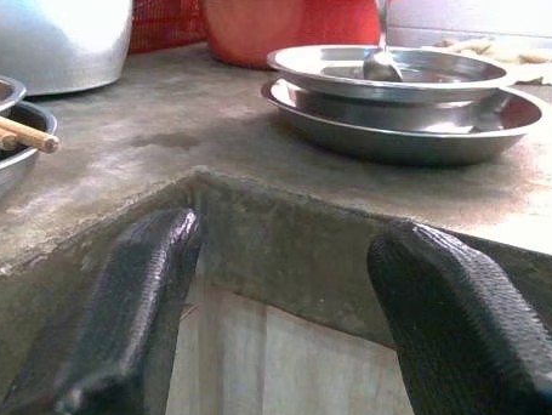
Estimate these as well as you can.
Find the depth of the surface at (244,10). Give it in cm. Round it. 52 centimetres
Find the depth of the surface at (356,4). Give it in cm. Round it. 52 centimetres
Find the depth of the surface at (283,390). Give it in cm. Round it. 34 centimetres
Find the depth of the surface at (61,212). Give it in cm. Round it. 22 centimetres
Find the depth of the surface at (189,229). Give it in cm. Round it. 10 centimetres
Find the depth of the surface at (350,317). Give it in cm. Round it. 27 centimetres
